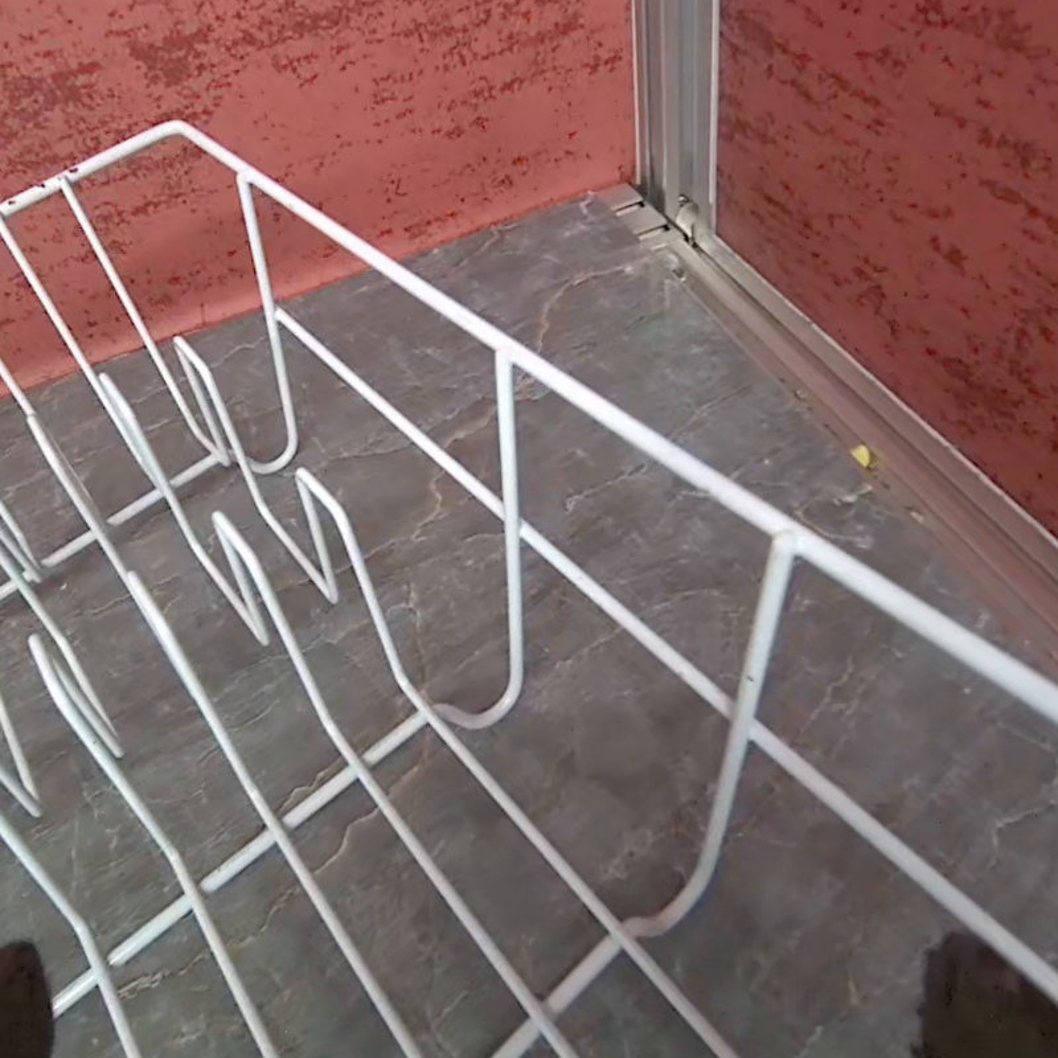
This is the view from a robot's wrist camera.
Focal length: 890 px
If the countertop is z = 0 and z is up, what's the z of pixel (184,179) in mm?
55
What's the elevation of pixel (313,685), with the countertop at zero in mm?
0
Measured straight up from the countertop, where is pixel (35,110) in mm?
103
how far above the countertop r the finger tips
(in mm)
139
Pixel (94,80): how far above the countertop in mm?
108
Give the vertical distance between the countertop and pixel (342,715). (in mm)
0
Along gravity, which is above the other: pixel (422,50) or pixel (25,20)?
pixel (25,20)
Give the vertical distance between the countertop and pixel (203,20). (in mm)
117
